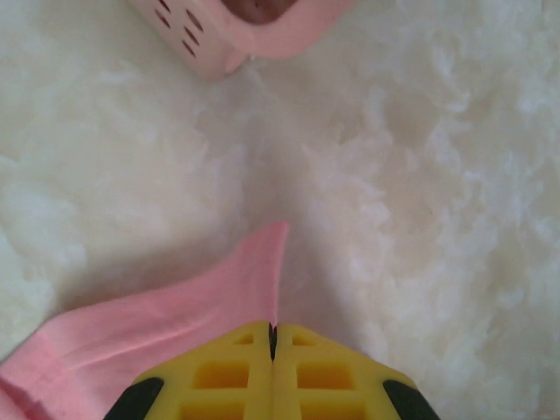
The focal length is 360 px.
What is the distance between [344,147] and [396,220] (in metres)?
0.06

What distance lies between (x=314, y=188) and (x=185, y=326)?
99 mm

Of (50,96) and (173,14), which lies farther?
(50,96)

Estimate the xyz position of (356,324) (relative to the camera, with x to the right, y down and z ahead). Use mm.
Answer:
(46, 69, 214)

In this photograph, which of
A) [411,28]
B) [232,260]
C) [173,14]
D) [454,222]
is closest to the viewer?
[173,14]

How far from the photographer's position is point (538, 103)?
0.25 m

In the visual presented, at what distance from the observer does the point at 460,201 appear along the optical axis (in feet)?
0.76

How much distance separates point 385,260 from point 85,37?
0.20 m

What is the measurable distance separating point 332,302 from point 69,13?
19.4cm

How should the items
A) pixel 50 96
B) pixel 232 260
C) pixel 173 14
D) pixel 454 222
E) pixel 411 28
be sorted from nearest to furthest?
pixel 173 14
pixel 50 96
pixel 232 260
pixel 411 28
pixel 454 222

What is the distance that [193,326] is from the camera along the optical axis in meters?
0.17

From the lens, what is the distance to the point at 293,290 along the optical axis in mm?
198

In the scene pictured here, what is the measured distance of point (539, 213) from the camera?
10.19 inches

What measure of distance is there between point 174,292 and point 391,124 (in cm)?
15.3

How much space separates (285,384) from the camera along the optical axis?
0.06 metres

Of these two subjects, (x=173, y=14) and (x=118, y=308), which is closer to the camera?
(x=173, y=14)

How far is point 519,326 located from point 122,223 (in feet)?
0.93

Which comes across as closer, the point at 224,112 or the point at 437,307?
the point at 224,112

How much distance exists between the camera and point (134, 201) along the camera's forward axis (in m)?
0.17

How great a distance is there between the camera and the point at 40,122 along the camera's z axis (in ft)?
0.49

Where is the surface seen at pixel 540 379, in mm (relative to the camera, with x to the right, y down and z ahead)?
(203, 132, 277)

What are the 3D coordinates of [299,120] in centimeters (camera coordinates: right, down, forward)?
(1.1, -4.8, 19.0)

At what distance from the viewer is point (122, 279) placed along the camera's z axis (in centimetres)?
16.7
